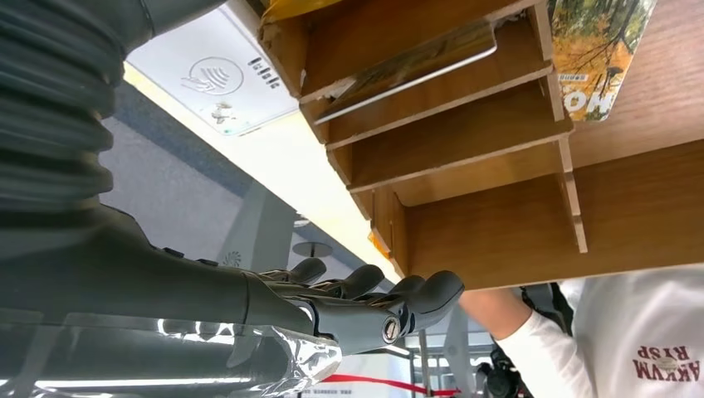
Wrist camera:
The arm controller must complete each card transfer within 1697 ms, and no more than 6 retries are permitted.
From where this photo was taken, how far away is the white card reader at (218, 75)? Tell me briefly.
Answer:
21.2cm or so.
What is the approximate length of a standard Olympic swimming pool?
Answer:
50 metres
What's the camera's distance to the wooden divided box at (481, 223)? Tell me briefly.
Answer:
21.5cm.
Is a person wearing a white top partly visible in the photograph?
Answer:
Yes, part of a person wearing a white top is visible.
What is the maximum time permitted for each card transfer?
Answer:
1697 ms
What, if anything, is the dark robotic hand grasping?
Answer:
The robotic hand does not appear to be grasping anything.
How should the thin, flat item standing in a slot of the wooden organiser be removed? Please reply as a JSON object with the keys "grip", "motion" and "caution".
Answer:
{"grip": "pinch the exposed edge gently between two fingertips", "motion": "draw it straight out along the slot", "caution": "avoid bending it or catching it on the dividers"}
